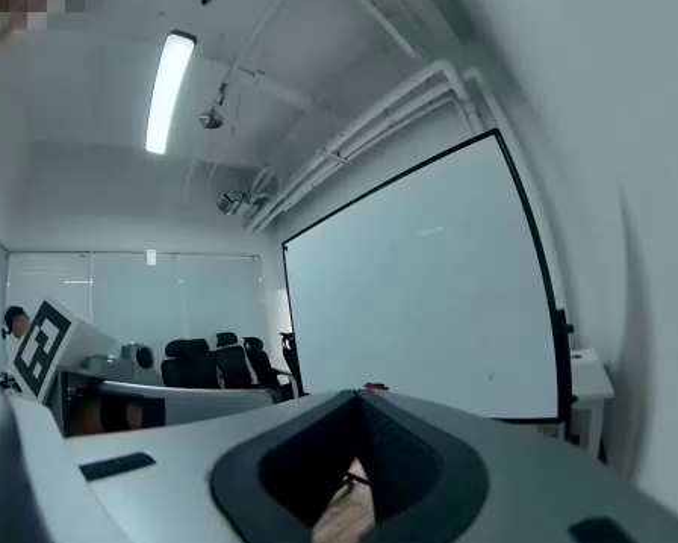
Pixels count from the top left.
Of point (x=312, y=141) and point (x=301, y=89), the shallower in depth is point (x=301, y=89).
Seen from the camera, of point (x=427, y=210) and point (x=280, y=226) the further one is point (x=280, y=226).
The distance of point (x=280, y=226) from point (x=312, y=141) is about 4.7 feet.
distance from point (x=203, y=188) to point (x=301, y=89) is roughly 7.4 feet
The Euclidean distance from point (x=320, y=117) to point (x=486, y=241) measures 9.1 feet.
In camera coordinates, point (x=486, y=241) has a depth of 2.0 feet.
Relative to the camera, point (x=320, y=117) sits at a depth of 8.4 feet.
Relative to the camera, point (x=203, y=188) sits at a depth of 11.1 feet.
